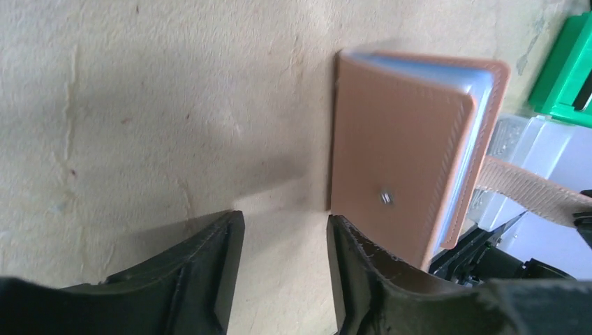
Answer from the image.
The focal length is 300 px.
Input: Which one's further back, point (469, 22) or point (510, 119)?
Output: Point (510, 119).
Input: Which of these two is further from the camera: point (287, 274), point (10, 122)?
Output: Point (287, 274).
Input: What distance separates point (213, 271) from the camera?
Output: 10.6 cm.
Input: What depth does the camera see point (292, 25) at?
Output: 13.0 cm.
